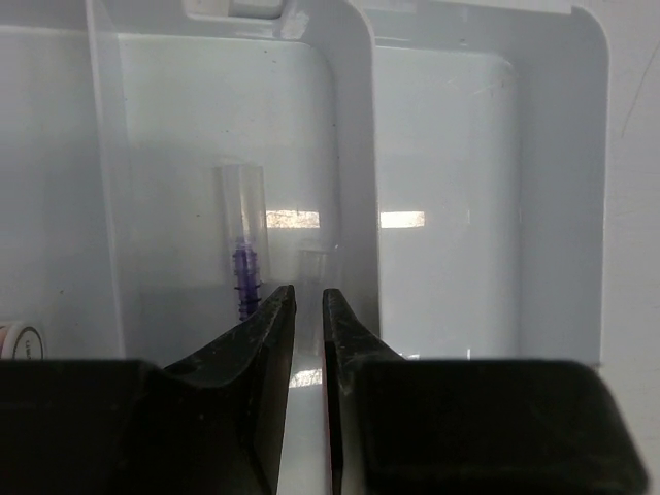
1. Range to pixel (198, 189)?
Relative to the camera, pixel (198, 189) sits at a depth of 14.5 cm.
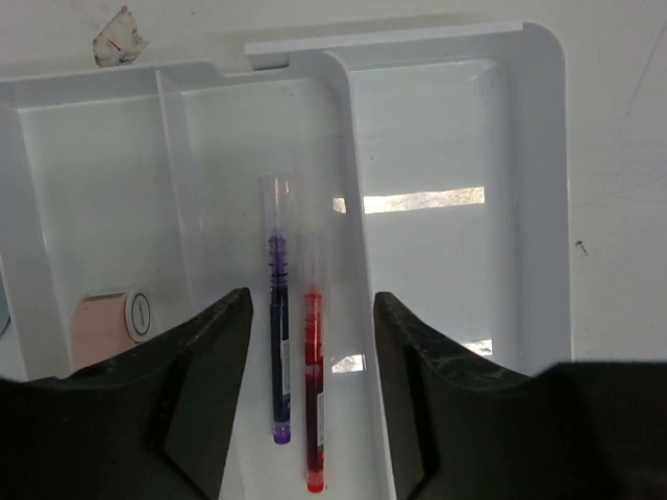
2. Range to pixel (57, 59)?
Relative to the camera, pixel (57, 59) sits at a depth of 19.2 cm.
